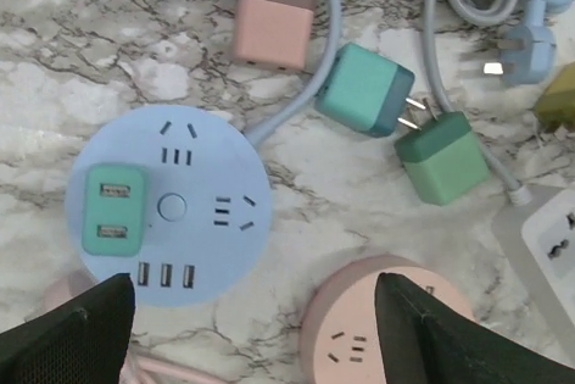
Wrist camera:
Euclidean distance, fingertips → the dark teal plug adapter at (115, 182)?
Distance is 4.2in.
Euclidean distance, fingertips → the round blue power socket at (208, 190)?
Distance is 5.6in.
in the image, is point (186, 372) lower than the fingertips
Yes.
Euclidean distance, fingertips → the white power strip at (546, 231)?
Distance is 10.0in.
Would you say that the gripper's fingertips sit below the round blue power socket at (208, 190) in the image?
Yes.
